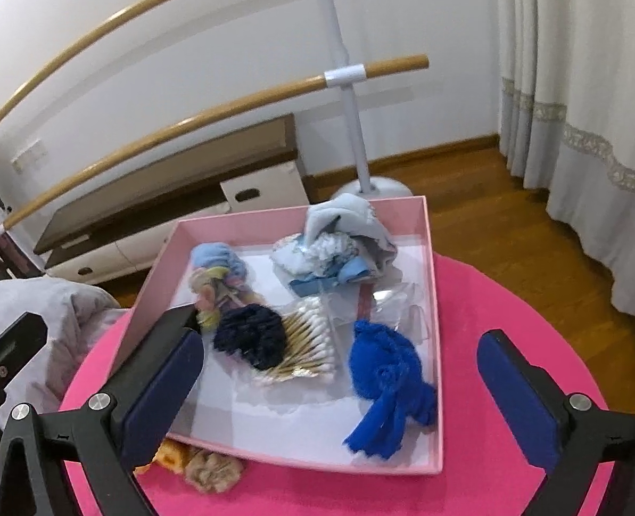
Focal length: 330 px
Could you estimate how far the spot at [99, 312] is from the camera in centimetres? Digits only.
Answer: 62.2
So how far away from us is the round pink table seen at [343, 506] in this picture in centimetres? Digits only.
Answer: 18.0
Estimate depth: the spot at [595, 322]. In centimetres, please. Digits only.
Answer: 78.1
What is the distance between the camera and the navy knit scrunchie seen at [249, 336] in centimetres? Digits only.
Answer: 23.5
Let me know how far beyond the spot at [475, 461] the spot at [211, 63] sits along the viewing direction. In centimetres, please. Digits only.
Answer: 90.9
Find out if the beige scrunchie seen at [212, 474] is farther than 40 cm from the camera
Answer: No
